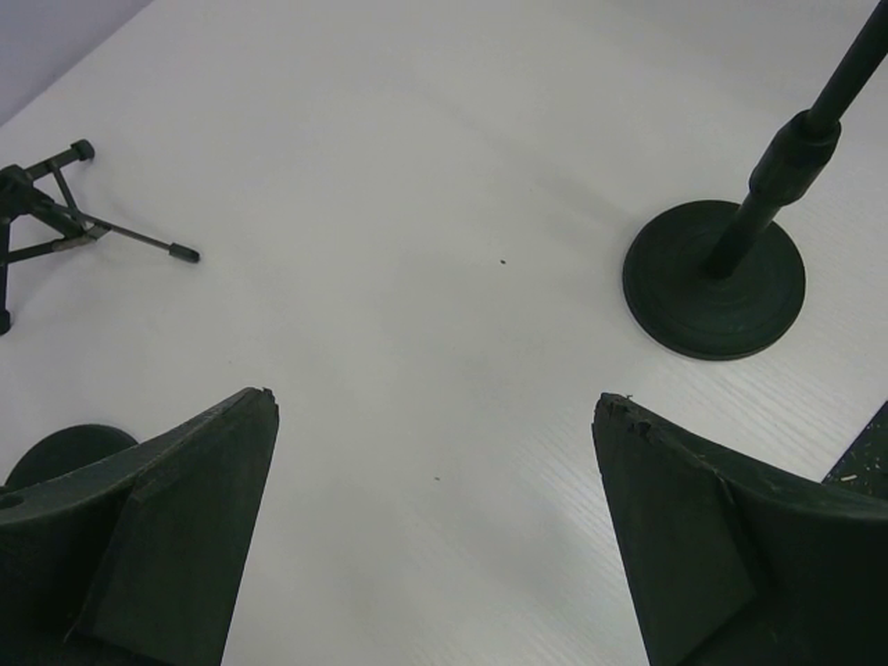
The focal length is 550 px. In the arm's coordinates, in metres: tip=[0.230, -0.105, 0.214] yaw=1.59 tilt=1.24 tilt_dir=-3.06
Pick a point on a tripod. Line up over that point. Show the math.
Tripod: at (78, 228)
Going straight down, the gripper lands at: (493, 478)
Offset right in the picture: about -0.317 m
Offset up in the picture: about 0.195 m
Picture right, in the arm's axes = (cos(yaw), sin(yaw)) = (cos(1.59), sin(1.59)) = (-0.019, 1.000)
Picture up, in the arm's axes = (-sin(yaw), cos(yaw)) = (-1.000, -0.019)
Move = offset right * picture right + offset up * picture up = -0.317 * (-0.019, 1.000) + 0.195 * (-1.000, -0.019) = (-0.189, -0.321) m
Goal = tip + move = (0.230, -0.105) + (-0.189, -0.321) = (0.041, -0.426) m
Distance to move = sqrt((-0.189)^2 + (-0.321)^2) = 0.373 m
Already lined up (within 0.02 m)? 0.373 >= 0.02, so no
